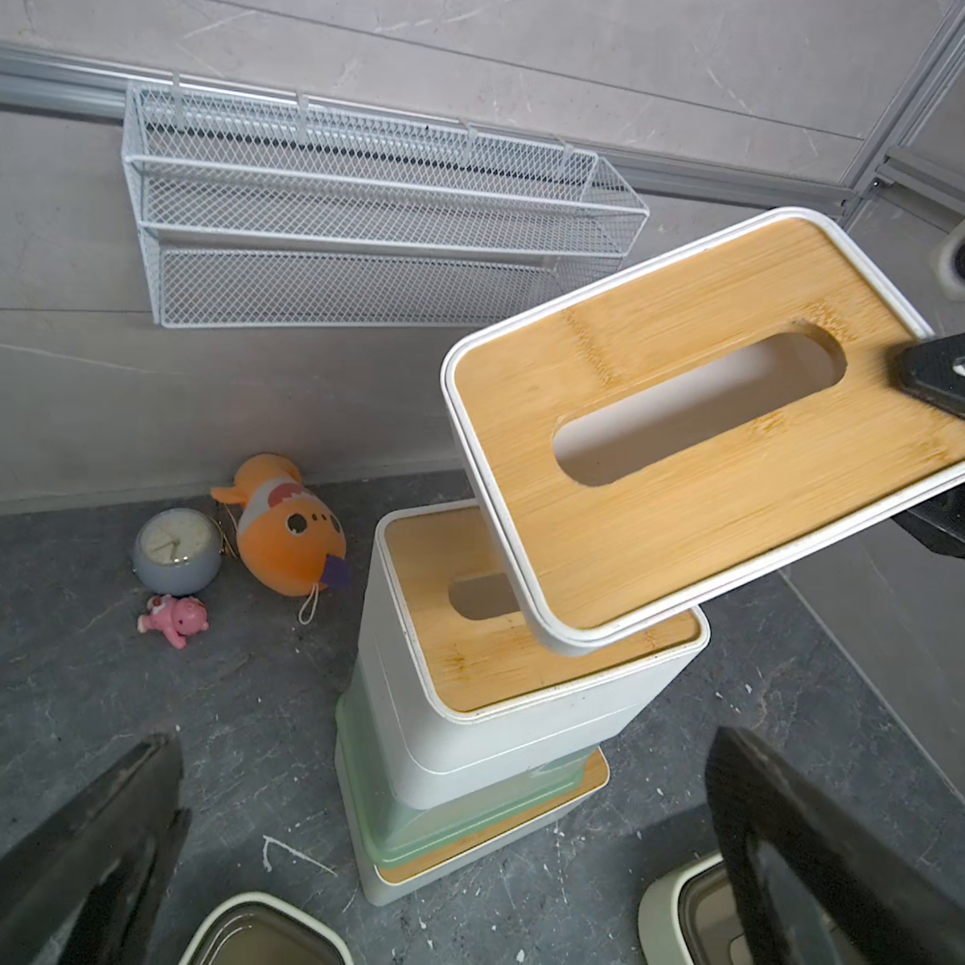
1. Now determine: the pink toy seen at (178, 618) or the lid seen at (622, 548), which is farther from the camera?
The pink toy, I'd say.
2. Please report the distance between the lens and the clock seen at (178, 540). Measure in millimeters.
I'd estimate 576mm.
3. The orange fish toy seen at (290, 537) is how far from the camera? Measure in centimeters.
It's about 55.3cm away.
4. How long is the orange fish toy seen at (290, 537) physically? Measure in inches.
Roughly 6.7in at its longest.
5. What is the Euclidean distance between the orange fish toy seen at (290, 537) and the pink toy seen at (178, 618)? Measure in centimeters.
Estimated: 13.3cm.
